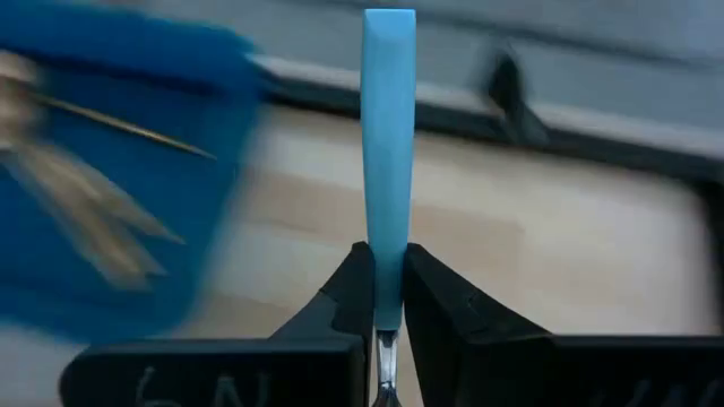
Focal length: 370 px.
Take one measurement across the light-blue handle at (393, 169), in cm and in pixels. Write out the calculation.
Actual size ≈ 1.2 cm
Opposite edges: (365, 169), (411, 169)
Size in pixels = 411 - 365 = 46 px
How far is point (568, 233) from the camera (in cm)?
23.8
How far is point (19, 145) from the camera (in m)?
0.263
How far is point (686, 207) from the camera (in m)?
0.242
